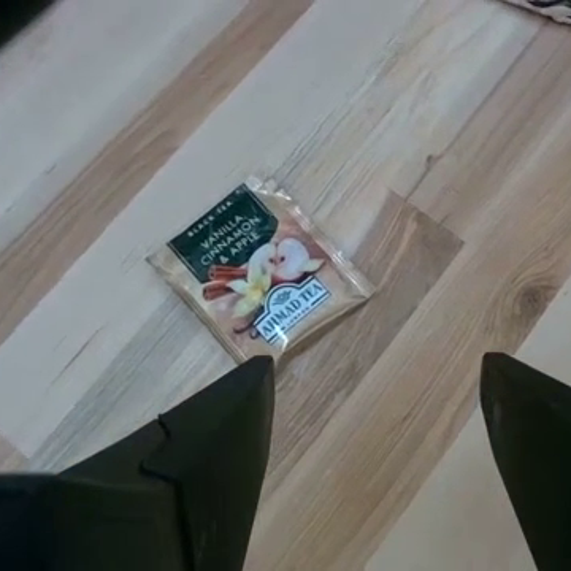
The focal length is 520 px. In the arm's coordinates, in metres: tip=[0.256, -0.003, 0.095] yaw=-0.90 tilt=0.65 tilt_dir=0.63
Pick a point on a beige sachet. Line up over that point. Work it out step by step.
Beige sachet: at (260, 273)
Spot straight below the gripper: (353, 412)
Error right in the image ≈ -0.039 m
Error up in the image ≈ 0.057 m
Image right, in the arm's axes = (cos(yaw), sin(yaw)) = (cos(-0.90), sin(-0.90)) = (0.622, -0.783)
Image up, in the arm's axes = (-sin(yaw), cos(yaw)) = (0.783, 0.622)
Move = error right · image right + error up · image up = -0.039 · (0.622, -0.783) + 0.057 · (0.783, 0.622) = (0.020, 0.066) m
Target = tip + move = (0.256, -0.003) + (0.020, 0.066) = (0.276, 0.063) m
Length of the move = √(0.020² + 0.066²) = 0.069 m
Already lined up (within 0.02 m)? 0.069 ≥ 0.02, so no
